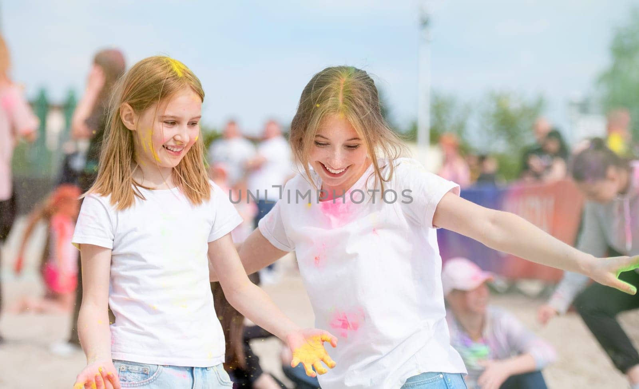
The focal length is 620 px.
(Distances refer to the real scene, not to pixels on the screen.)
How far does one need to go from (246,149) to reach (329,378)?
10.2ft

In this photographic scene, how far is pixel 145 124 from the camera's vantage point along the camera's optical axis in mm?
1413

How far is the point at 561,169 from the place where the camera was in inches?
240

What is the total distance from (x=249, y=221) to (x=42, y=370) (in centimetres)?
133

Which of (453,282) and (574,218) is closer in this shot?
(453,282)

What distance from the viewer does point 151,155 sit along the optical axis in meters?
1.42

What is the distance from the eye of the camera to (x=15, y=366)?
9.77ft

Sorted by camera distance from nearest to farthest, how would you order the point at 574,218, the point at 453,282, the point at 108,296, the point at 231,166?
the point at 108,296 → the point at 453,282 → the point at 231,166 → the point at 574,218

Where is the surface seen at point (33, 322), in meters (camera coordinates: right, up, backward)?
(-1.81, -0.81, -3.94)

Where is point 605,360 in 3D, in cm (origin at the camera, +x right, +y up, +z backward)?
(169, -98, -367)

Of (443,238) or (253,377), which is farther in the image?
(443,238)

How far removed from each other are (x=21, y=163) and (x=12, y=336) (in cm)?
118

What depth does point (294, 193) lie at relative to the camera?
158 centimetres

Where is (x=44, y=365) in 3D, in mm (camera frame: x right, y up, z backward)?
(-1347, -835, -3041)

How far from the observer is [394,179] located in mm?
1445

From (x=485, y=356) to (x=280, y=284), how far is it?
1.13 metres

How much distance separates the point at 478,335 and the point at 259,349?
1.28 meters

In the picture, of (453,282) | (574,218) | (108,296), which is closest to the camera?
(108,296)

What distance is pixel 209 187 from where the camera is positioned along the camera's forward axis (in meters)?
1.50

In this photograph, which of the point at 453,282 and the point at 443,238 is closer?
the point at 453,282

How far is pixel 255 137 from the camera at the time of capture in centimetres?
492

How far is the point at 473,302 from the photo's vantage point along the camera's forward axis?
2.54m

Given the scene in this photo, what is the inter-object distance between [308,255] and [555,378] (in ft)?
7.62
